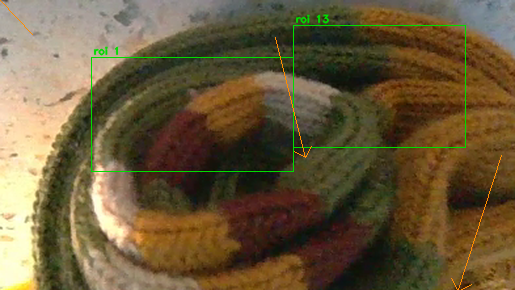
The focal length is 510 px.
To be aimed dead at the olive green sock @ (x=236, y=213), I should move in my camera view up.
